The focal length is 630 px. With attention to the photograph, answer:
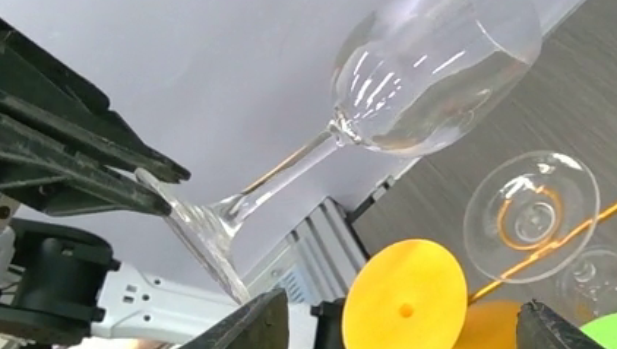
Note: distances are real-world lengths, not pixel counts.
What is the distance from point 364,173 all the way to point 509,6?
661 mm

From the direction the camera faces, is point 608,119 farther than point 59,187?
Yes

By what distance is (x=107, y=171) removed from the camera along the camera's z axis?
0.25 m

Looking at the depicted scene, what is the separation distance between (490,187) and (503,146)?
476mm

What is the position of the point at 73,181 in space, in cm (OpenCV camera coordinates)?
(-8.6, 0.4, 25.5)

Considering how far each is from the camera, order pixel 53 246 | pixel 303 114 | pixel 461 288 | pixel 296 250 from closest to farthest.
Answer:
1. pixel 461 288
2. pixel 53 246
3. pixel 303 114
4. pixel 296 250

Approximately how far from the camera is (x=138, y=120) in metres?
0.79

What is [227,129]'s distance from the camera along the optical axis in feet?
2.73

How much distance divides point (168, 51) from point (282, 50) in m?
0.13

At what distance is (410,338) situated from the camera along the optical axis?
0.30m

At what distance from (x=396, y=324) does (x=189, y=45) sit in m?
0.53

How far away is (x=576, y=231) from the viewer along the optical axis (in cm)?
26.9

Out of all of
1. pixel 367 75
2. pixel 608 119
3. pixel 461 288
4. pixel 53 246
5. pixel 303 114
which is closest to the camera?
pixel 367 75

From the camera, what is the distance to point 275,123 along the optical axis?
847mm

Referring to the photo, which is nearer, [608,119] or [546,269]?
[546,269]

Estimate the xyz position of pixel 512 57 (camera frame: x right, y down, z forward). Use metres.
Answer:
(0.089, -0.051, 0.270)

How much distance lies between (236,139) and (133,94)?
0.444 ft

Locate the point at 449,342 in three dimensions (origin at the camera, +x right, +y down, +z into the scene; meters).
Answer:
(0.066, 0.078, 0.284)

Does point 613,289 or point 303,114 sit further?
point 303,114

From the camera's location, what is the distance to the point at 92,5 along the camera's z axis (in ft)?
2.32

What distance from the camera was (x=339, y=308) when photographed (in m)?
0.61

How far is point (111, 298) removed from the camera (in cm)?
57.0

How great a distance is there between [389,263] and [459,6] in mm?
135
